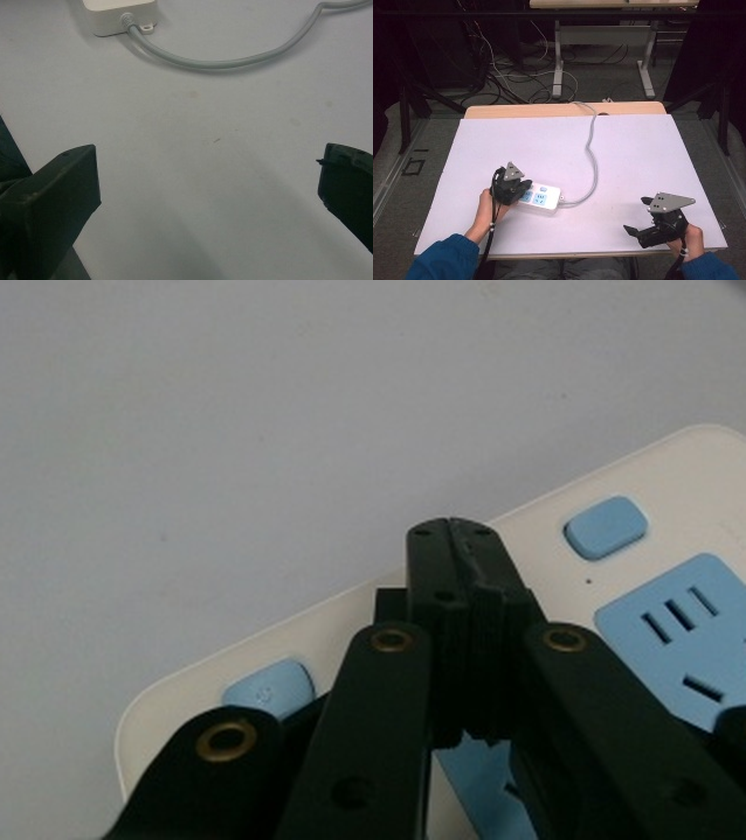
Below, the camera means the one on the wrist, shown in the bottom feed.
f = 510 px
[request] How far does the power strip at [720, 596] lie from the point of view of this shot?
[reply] It's about 10 cm away.
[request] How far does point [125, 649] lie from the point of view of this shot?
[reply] It's about 15 cm away.
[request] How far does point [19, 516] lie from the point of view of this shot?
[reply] It's about 18 cm away.
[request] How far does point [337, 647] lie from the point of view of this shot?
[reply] It's about 11 cm away.
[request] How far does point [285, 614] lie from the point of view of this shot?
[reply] It's about 15 cm away.
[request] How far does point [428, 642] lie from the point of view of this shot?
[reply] It's about 7 cm away.
